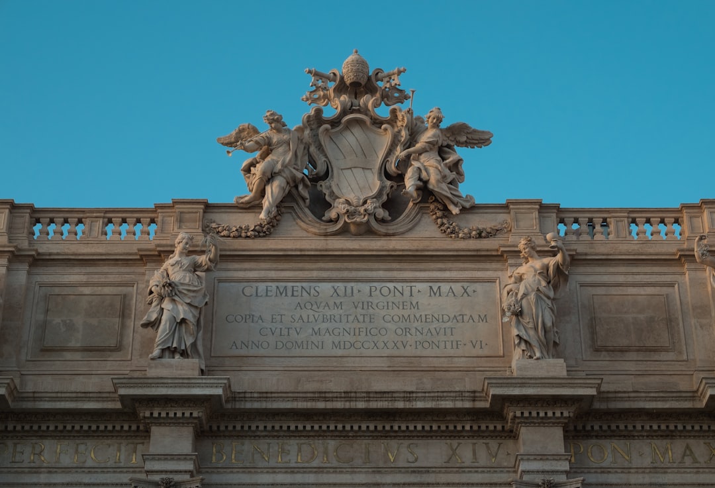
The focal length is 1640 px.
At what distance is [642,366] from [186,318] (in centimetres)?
641

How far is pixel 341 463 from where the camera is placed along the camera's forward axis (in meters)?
22.1

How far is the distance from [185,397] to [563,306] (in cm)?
561

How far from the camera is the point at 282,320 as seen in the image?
2339 centimetres

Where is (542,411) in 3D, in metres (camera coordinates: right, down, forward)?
(2.48, 2.24, 21.95)

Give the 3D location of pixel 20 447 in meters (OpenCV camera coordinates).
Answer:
(-4.58, 2.77, 22.28)

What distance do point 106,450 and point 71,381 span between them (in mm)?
1248

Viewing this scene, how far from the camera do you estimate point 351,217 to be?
943 inches

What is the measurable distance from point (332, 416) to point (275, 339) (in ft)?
5.27

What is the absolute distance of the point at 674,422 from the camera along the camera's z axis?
22359 mm

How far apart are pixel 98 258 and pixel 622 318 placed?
760 centimetres

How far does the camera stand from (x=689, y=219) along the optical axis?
24.2 metres

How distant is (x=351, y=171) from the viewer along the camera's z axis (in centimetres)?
2461

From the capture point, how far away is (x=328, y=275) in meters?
23.8

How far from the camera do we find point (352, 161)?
24688 mm

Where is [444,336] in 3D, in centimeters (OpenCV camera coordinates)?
(123, 130, 2325)

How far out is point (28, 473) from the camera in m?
22.1

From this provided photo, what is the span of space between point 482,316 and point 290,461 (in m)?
3.56
